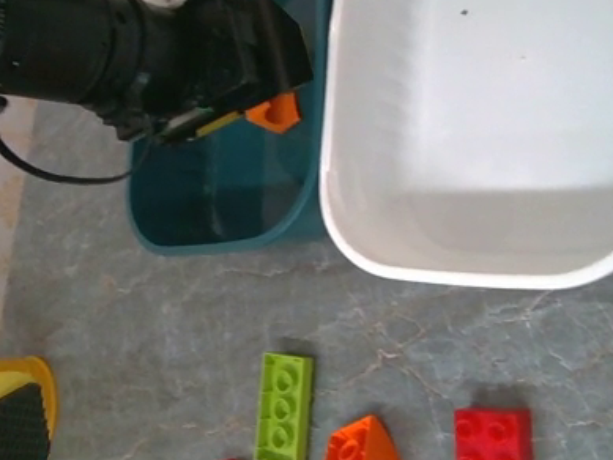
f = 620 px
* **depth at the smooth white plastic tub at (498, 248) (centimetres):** 31.1
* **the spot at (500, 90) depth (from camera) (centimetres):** 32.2
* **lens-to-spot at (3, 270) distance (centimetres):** 64.4
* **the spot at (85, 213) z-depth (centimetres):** 56.6
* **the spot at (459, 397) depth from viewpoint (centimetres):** 32.0
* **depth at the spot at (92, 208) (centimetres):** 55.9
